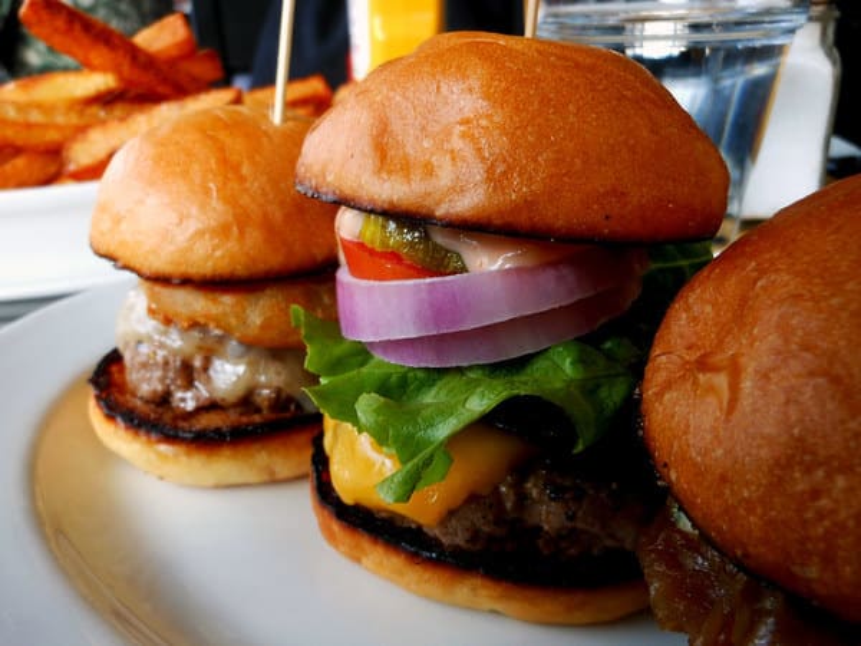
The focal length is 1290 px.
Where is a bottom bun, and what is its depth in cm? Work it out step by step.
Pixel: (467, 580)
Edges: (317, 523), (642, 609)
Size in the image = √((642 − 317)² + (609 − 523)²) = 336 px
Actual size ≈ 6.3 cm
Distance = focal length × actual size / size in the image = 1290 × 6.3 / 336 = 24.2 cm
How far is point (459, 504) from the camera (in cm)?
24.2
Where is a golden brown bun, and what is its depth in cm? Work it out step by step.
Pixel: (520, 144)
Edges: (313, 127), (722, 165)
Size in the image = √((722 − 313)² + (165 − 127)²) = 411 px
Actual size ≈ 7.0 cm
Distance = focal length × actual size / size in the image = 1290 × 7.0 / 411 = 22.0 cm
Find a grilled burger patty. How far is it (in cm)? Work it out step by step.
Pixel: (534, 516)
Edges: (339, 518), (657, 507)
Size in the image = √((657 − 339)² + (518 − 507)²) = 318 px
Actual size ≈ 6.0 cm
Distance = focal length × actual size / size in the image = 1290 × 6.0 / 318 = 24.3 cm
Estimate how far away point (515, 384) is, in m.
0.230
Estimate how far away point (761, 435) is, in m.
0.183
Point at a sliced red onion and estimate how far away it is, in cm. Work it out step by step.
Pixel: (477, 295)
Edges: (339, 317), (643, 266)
Size in the image = √((643 − 339)² + (317 − 266)²) = 308 px
Actual size ≈ 5.5 cm
Distance = focal length × actual size / size in the image = 1290 × 5.5 / 308 = 23.0 cm
